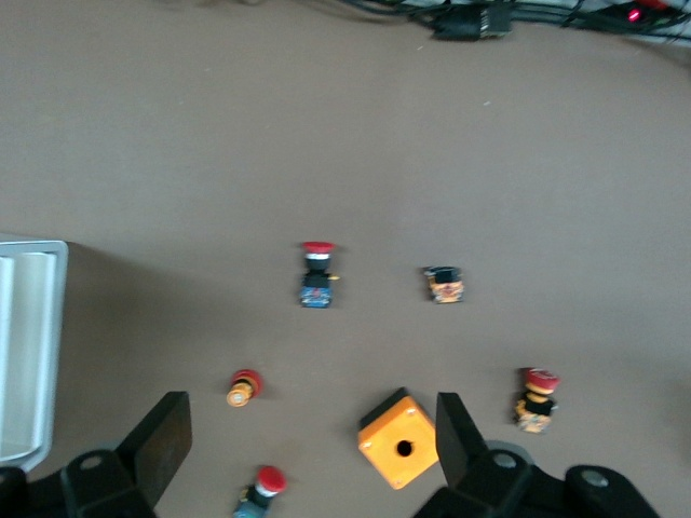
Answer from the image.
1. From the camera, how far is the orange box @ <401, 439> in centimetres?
About 48 cm.
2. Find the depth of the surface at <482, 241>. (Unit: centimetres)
About 52 cm.
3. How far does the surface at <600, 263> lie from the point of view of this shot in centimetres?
About 53 cm.
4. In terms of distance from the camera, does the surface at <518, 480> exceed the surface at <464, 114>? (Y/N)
N.
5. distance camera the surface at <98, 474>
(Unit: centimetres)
About 10 cm.
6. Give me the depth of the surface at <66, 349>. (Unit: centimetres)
About 53 cm.
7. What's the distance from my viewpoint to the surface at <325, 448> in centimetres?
About 55 cm.
